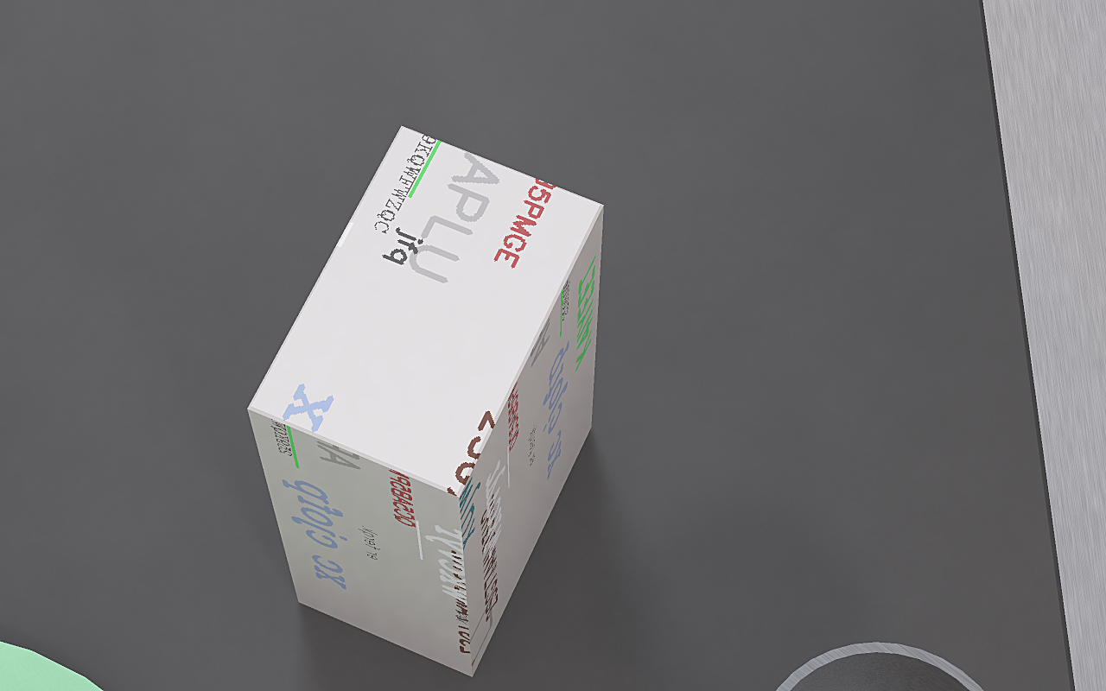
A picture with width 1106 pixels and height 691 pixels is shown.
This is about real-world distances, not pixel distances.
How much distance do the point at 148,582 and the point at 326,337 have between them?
0.174m

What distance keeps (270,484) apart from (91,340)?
0.528ft

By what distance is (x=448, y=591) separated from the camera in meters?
0.711

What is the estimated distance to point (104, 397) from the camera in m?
0.820

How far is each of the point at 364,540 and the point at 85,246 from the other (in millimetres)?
201

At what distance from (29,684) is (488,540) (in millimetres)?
164

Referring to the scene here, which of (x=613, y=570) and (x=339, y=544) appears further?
(x=613, y=570)

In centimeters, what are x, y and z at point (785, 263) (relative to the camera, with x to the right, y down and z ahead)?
(8.1, -2.9, 84.4)

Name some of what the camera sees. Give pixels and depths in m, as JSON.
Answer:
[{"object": "box", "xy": [433, 397], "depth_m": 0.648}]

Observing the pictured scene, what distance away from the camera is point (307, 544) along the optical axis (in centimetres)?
73.0

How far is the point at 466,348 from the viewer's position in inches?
25.76

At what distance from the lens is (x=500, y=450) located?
66.9 cm

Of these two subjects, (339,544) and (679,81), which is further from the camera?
(679,81)

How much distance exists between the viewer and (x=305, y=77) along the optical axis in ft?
2.872

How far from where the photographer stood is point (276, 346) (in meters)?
0.829

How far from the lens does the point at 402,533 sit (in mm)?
682

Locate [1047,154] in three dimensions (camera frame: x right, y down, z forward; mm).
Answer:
(330, -128, 1609)

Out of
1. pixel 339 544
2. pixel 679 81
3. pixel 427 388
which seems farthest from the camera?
pixel 679 81
